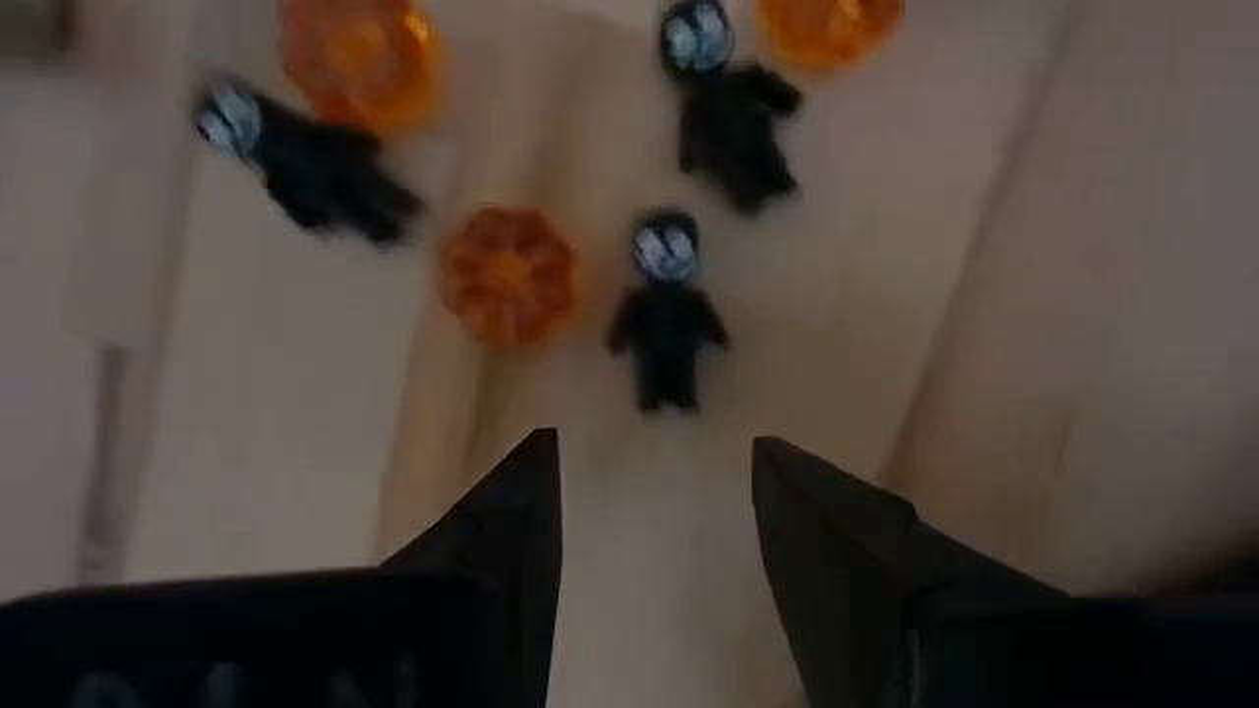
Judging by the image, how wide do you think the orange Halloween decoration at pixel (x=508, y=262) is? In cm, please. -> 2.2
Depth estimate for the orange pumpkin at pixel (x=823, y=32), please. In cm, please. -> 10.6
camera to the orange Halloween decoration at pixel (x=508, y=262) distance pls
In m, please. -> 0.107
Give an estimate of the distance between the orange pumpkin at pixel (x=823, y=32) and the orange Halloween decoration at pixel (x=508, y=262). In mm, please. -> 65
